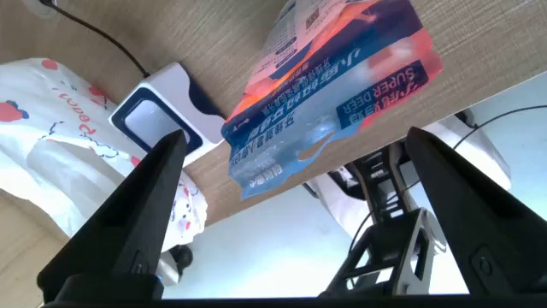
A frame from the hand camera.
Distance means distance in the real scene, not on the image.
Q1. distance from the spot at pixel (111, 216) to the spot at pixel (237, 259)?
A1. Roughly 211.1 centimetres in a straight line.

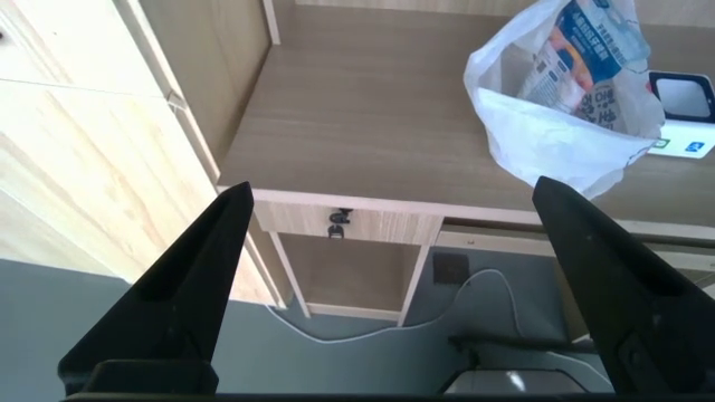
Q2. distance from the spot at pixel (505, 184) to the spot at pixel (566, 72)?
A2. Roughly 17.1 centimetres in a straight line.

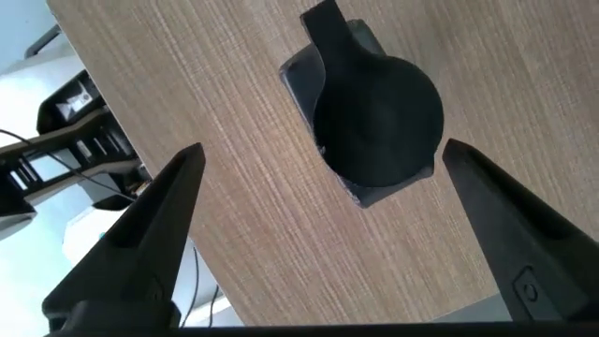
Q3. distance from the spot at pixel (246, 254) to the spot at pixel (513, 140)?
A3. Roughly 19.7 centimetres in a straight line.

